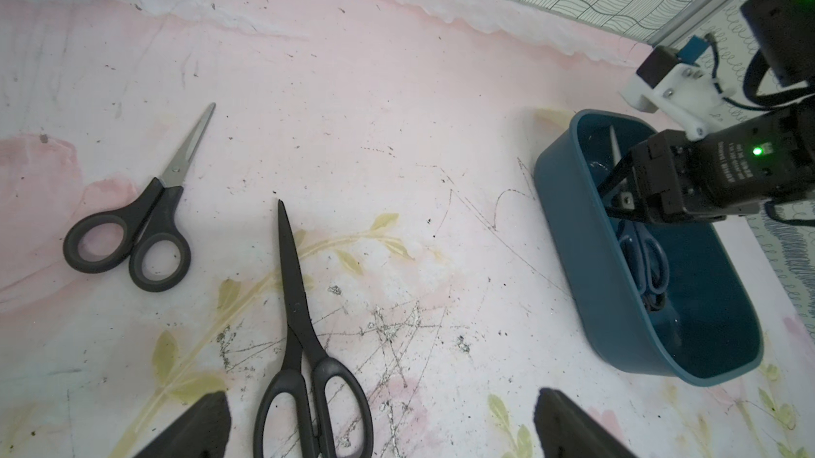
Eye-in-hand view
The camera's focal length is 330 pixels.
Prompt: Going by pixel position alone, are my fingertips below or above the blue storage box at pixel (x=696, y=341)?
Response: below

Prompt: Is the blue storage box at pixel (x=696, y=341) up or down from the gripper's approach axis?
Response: down

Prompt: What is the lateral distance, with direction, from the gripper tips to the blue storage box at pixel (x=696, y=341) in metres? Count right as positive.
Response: 0.316

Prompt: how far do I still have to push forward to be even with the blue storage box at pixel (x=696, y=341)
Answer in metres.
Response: 0.181

